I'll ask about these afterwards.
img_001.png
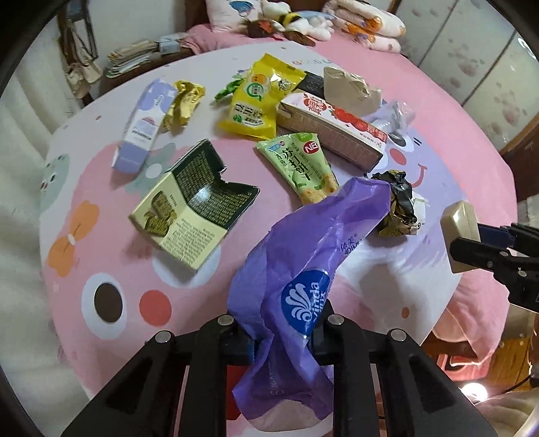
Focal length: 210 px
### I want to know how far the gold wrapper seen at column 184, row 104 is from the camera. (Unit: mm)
About 197 mm

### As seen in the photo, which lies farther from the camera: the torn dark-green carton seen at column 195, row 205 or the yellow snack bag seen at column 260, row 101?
The yellow snack bag

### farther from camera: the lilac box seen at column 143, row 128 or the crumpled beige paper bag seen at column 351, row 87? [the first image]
The crumpled beige paper bag

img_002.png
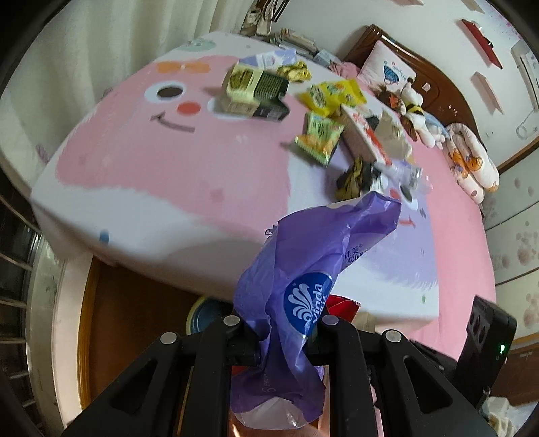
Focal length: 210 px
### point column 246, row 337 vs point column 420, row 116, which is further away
Point column 420, row 116

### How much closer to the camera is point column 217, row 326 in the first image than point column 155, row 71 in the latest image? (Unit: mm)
147 mm

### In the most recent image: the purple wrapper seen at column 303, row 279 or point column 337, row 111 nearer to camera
The purple wrapper seen at column 303, row 279

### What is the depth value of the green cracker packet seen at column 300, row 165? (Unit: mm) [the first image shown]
About 200 mm

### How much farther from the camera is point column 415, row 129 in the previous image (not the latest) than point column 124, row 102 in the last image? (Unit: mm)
126 mm

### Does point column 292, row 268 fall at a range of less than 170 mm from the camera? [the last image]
Yes

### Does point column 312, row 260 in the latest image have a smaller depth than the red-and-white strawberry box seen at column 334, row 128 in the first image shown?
Yes

